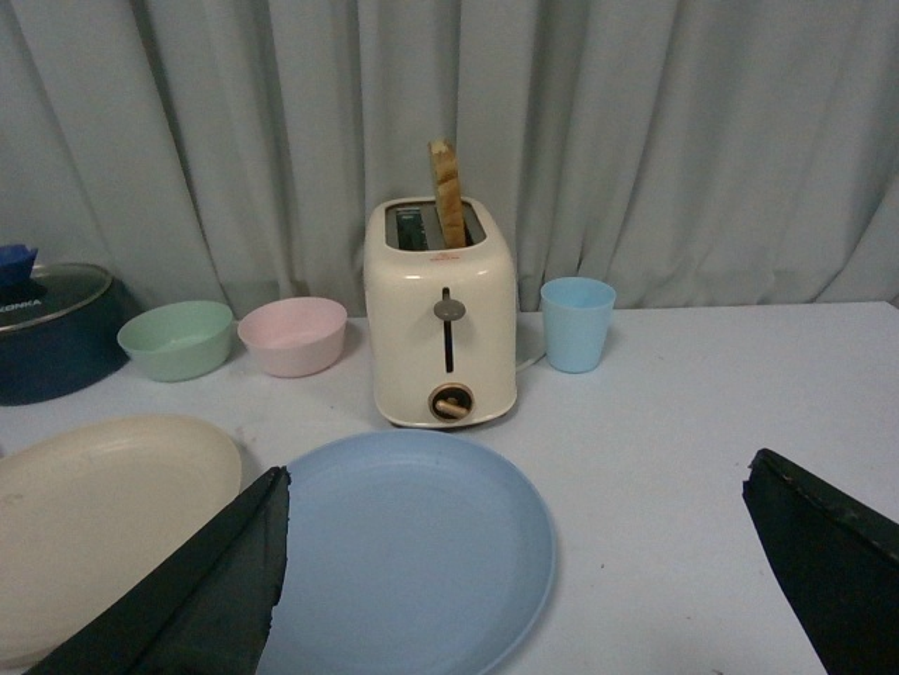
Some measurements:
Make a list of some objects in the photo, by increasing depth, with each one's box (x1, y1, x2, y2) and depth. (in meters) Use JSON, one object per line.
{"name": "blue plate", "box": [257, 430, 556, 675], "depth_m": 0.394}
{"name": "cream toaster", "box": [364, 197, 517, 428], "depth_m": 0.419}
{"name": "beige plate", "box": [0, 415, 242, 668], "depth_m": 0.436}
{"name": "bread slice", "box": [428, 139, 465, 249], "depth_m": 0.476}
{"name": "dark blue pot", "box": [0, 264, 138, 405], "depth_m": 0.551}
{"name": "light blue cup", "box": [541, 277, 617, 373], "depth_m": 0.553}
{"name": "gray curtain", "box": [0, 0, 899, 315], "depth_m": 0.570}
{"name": "green bowl", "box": [118, 301, 233, 381], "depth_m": 0.656}
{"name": "pink bowl", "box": [237, 297, 347, 377], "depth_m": 0.657}

